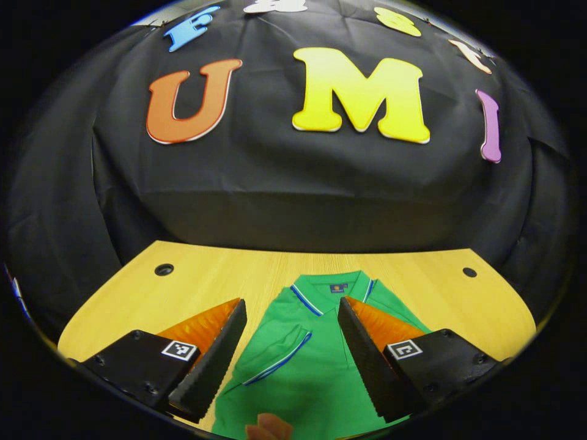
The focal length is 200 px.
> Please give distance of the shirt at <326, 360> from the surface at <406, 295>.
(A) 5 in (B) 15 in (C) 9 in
(C)
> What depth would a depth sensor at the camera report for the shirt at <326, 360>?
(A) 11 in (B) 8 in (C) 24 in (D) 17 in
(B)
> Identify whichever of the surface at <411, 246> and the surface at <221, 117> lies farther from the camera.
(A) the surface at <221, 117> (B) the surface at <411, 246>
(B)
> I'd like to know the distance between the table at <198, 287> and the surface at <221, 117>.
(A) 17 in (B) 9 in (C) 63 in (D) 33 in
(A)
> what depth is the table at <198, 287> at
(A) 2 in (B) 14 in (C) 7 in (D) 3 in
(B)
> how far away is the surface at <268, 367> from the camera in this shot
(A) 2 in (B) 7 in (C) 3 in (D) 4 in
(B)
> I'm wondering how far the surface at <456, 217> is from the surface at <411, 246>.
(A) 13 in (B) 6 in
(B)
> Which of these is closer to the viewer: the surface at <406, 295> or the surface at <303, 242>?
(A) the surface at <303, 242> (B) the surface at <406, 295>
(B)
